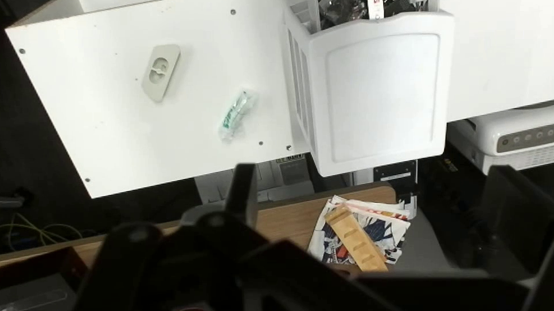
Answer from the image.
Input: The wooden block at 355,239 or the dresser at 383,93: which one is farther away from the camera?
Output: The wooden block, by depth.
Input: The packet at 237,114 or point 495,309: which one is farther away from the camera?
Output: The packet at 237,114, by depth.
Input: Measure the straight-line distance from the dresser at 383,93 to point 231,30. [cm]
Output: roughly 26 cm
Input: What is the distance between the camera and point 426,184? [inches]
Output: Close to 58 in.
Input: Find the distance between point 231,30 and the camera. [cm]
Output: It's roughly 62 cm from the lens.
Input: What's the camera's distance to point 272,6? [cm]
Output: Around 61 cm.
